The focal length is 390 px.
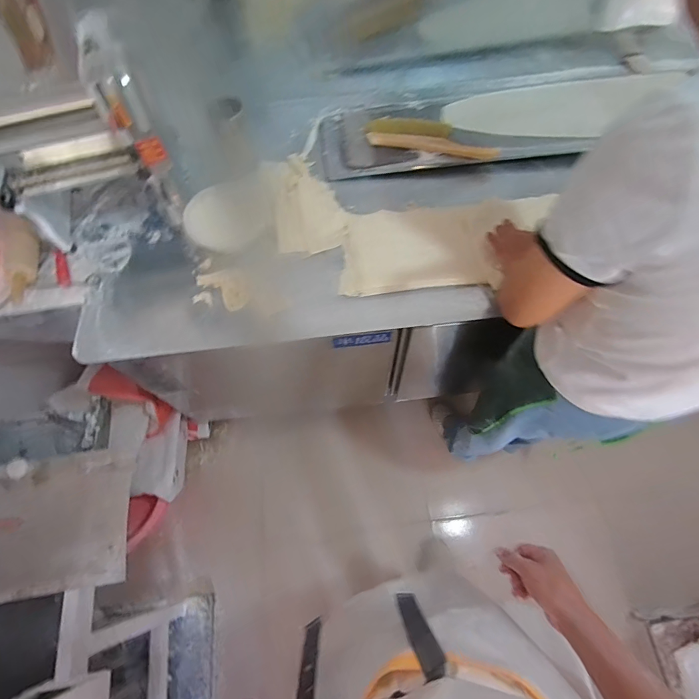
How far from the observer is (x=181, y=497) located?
1.446 meters

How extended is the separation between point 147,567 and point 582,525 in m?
1.598

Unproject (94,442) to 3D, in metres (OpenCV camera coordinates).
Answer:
(-0.650, 0.238, 1.007)

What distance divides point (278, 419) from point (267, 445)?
107 mm

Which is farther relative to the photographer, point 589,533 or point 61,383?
point 589,533

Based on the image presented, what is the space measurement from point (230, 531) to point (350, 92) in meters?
1.537

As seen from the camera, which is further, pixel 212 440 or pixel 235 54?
pixel 212 440

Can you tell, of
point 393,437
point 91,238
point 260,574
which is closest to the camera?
point 91,238

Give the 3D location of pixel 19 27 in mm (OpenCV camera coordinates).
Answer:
(-645, -629, 772)

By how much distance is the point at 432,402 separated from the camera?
161.0 cm

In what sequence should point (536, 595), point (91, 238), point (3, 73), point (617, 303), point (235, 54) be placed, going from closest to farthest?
point (617, 303)
point (536, 595)
point (3, 73)
point (91, 238)
point (235, 54)

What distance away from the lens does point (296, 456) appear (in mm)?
1463

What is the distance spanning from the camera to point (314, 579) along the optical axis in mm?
1355

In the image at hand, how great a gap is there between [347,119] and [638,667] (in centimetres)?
127.2

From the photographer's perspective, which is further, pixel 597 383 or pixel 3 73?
pixel 3 73

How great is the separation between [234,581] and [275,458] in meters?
0.433

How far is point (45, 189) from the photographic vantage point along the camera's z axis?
82.9 centimetres

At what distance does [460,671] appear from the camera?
0.433 metres

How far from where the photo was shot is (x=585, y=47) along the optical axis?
1.204m

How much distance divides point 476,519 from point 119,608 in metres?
1.301

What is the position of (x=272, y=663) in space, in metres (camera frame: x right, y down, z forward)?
(-0.245, 1.006, 1.266)

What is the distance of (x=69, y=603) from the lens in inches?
33.54

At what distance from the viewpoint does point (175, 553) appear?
1.402 m
